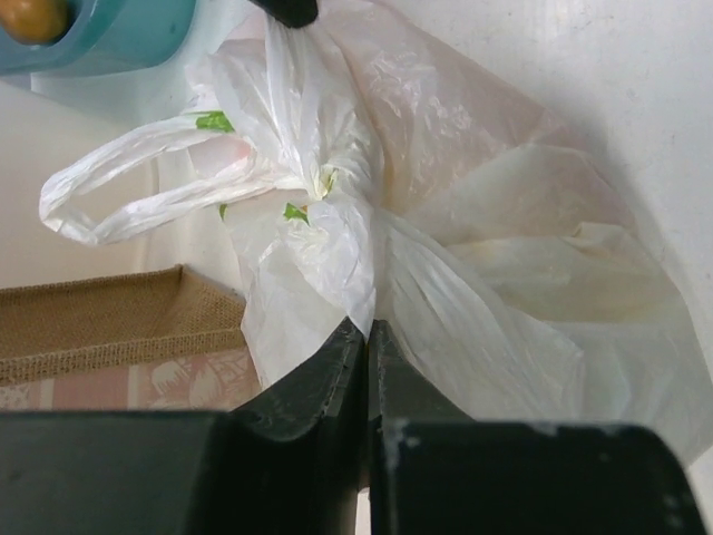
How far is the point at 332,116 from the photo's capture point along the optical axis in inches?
6.44

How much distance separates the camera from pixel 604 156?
0.215 metres

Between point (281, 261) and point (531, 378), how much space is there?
9.1 cm

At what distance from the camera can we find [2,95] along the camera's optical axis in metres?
0.328

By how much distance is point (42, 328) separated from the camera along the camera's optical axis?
0.954 feet

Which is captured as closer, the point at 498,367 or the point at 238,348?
the point at 498,367

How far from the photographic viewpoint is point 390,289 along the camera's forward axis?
0.141 metres

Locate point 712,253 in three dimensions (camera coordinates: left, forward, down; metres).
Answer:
(-0.147, 0.189, -0.006)

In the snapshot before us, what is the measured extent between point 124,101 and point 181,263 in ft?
0.601

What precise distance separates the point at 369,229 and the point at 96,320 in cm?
25.1

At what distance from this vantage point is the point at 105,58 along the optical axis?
0.380 metres

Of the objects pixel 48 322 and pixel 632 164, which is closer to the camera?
pixel 632 164

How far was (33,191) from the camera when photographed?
1.094 ft

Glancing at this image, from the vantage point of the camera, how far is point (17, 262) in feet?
1.083

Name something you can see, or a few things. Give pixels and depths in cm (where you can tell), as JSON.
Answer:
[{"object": "bag", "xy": [361, 268], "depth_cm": 13.6}, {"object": "loop handle", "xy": [126, 191]}]

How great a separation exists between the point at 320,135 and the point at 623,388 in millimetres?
134

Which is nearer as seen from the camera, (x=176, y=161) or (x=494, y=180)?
(x=494, y=180)

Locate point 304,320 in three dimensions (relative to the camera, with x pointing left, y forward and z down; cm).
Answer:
(1.7, 16.0, 1.7)
